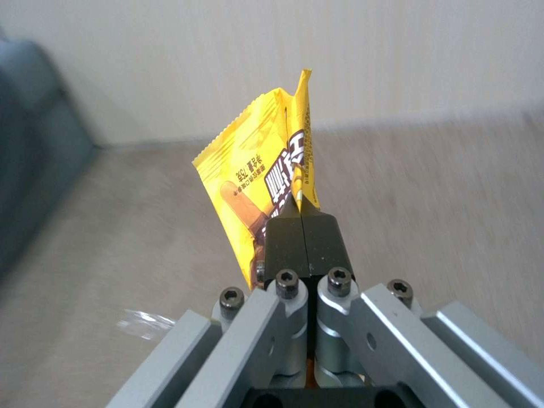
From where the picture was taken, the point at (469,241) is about 470 millimeters away.
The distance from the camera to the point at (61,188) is 821 millimeters.
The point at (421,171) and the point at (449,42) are 199 millimeters apart.
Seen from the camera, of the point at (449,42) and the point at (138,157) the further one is the point at (138,157).
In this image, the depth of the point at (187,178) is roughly 760 millimeters.
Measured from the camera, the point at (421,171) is 580 millimeters away.
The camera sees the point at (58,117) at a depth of 816 millimeters.
